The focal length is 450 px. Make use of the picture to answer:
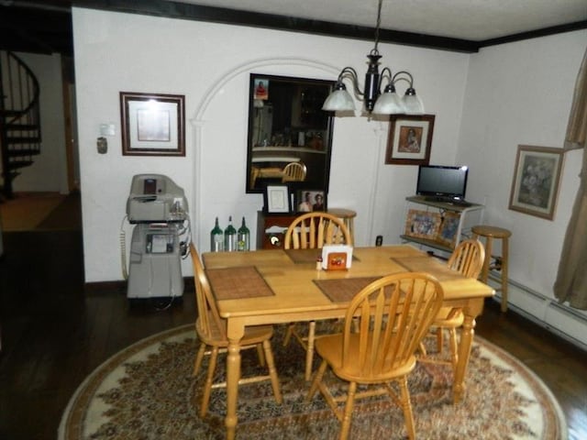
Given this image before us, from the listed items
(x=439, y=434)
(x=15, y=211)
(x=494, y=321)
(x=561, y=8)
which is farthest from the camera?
(x=15, y=211)

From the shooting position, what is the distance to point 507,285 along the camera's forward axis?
3.80m

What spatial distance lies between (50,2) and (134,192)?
1.51 m

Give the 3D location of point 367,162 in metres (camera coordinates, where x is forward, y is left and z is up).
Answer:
(4.28, -0.70, 0.55)

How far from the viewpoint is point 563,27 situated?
3.33 metres

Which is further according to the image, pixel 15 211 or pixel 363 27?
pixel 15 211

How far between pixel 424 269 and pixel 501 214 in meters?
1.78

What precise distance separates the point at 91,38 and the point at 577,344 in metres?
4.20

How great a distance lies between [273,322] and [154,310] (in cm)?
179

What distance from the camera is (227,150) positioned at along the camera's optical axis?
386 centimetres

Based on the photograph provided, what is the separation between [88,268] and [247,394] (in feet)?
6.63

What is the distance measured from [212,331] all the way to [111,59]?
2.33m

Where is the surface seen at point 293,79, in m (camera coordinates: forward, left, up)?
(3.87, 0.00, 1.21)

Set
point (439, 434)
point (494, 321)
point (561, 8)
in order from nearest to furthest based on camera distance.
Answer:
point (439, 434)
point (561, 8)
point (494, 321)

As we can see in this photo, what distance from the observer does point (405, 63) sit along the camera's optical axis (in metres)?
4.17

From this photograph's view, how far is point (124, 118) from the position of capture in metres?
3.54

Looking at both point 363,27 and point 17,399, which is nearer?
point 17,399

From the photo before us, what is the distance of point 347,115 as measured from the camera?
13.4 feet

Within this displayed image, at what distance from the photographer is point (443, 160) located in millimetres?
4547

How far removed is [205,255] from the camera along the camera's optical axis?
8.79ft

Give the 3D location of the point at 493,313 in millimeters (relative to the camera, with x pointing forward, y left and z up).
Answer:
(3758, -1674, -778)

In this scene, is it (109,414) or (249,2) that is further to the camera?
(249,2)

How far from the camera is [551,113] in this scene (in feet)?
11.4
